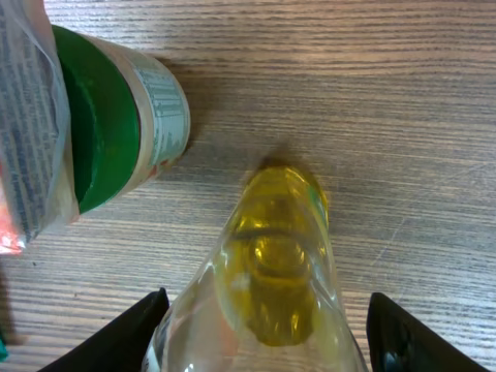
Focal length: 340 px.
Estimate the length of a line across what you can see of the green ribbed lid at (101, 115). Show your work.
Real span ≈ 5.0 cm
Edge pixels: (91, 43), (113, 196)
Span in pixels = √((113 − 91)² + (196 − 43)²) = 155 px
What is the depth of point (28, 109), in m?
0.080
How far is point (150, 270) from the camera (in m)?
0.203
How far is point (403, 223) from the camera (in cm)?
17.8
